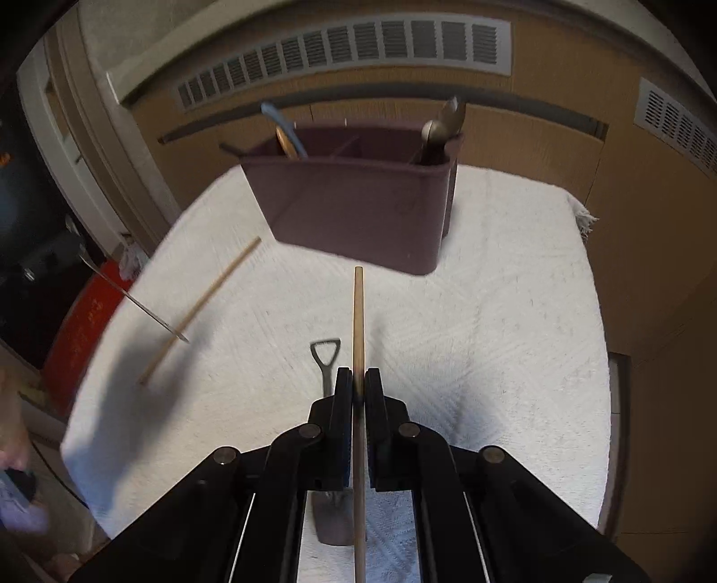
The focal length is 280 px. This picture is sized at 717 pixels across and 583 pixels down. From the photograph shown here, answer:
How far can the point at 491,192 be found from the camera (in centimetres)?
29.8

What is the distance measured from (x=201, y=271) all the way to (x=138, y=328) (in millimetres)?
109

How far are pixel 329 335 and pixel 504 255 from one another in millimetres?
180

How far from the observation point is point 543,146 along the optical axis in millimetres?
268

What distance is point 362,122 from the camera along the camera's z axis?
217 mm

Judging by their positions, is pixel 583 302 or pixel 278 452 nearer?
pixel 278 452

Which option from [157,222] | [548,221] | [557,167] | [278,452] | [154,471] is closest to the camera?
[278,452]

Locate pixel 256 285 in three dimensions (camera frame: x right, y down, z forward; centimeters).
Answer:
(-9.8, -1.8, 25.9)

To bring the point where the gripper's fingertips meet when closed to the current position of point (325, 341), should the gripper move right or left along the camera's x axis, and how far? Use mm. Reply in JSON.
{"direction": "left", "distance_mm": 25}

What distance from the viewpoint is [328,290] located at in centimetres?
24.2

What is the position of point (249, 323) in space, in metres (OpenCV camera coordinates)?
(-0.096, 0.017, 0.235)

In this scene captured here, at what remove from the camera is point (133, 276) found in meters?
1.13

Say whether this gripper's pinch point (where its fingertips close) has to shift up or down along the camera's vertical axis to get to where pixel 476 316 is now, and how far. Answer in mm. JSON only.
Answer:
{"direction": "up", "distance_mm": 27}

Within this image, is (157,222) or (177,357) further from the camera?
(157,222)

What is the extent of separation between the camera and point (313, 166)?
0.596ft

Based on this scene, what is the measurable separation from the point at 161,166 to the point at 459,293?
0.77m

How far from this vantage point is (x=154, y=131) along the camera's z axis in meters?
0.44

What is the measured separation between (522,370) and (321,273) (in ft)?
0.63

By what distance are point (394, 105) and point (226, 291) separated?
32.8 cm

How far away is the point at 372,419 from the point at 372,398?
0.01 m

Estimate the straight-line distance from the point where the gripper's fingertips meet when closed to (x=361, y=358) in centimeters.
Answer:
1.0

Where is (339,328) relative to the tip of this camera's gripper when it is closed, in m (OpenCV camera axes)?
(-0.014, -0.017, 0.089)

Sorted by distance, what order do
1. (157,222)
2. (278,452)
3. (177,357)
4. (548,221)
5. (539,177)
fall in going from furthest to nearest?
(157,222), (539,177), (548,221), (177,357), (278,452)

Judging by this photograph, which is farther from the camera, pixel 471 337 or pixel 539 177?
pixel 539 177

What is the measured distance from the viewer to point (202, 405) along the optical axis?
0.632 ft

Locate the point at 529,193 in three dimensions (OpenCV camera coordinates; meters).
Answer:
(0.226, -0.145, 0.290)

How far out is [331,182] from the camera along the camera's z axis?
0.19 metres
